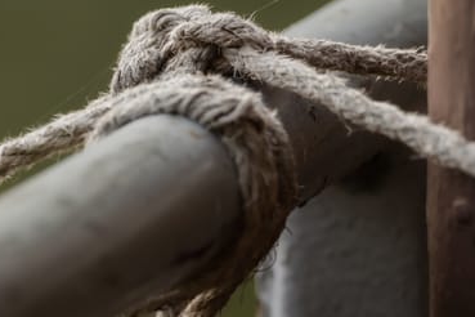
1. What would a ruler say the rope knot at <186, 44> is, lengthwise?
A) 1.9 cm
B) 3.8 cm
B) 3.8 cm
